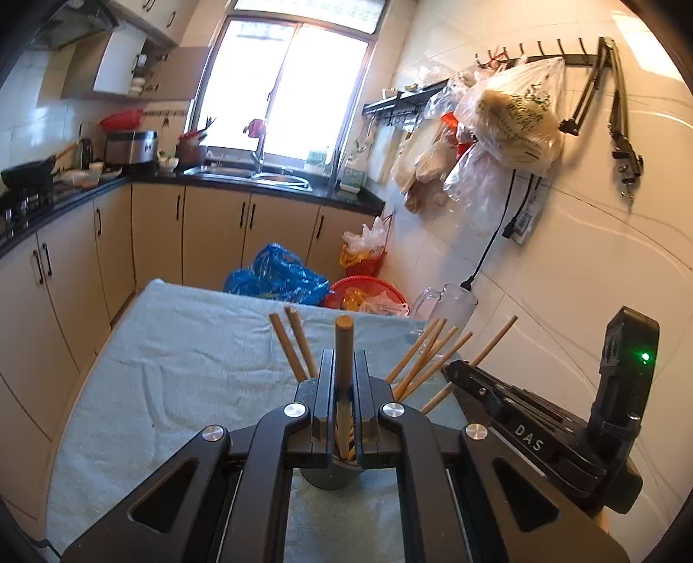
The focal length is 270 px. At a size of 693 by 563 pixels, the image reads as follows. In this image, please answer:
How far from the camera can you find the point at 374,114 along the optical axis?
4.660ft

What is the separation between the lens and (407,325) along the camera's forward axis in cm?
62.4

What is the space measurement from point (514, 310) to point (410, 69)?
1548 mm

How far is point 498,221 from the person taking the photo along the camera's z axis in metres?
0.618

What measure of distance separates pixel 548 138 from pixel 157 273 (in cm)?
184.5

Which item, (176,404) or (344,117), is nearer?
(176,404)

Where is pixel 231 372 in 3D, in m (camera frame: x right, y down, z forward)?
(-0.171, 0.126, 0.364)

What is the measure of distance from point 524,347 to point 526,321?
6.2 cm

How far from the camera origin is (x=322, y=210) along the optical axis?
136.5cm

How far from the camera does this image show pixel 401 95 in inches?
40.25

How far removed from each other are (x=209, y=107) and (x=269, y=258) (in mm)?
1463

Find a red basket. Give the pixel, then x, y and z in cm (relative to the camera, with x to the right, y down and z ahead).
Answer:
[368, 288], at (9.5, -0.3, 104.0)

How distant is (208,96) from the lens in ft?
4.431

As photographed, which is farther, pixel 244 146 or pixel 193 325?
pixel 244 146

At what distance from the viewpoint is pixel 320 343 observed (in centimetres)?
48.8

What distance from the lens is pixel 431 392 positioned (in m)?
0.447

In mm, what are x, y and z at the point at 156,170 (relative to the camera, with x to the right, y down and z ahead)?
(-1074, -673, 1129)

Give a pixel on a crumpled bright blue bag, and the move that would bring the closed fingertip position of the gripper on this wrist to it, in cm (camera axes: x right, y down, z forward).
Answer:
(276, 275), offset (-22.5, -7.9, 74.2)

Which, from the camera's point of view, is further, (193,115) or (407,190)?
(193,115)
